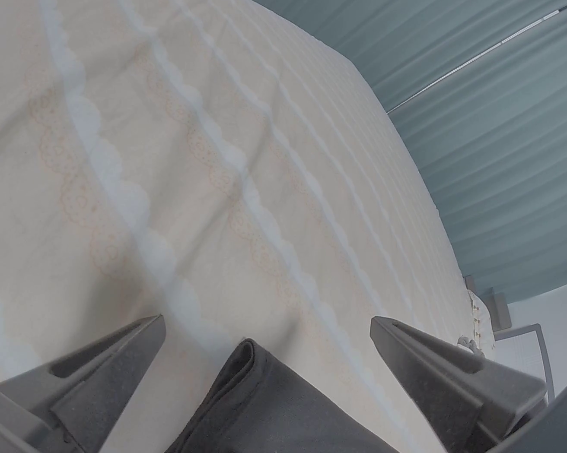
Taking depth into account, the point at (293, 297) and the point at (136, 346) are 4 in apart.
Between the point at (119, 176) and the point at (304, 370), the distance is 6 in.
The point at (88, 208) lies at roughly 3 in from the camera.
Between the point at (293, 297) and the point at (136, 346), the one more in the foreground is the point at (136, 346).
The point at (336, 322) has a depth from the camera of 7 in.
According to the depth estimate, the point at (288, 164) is 8 in from the camera.
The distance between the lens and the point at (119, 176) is 4 in.
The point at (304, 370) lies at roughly 5 in from the camera.
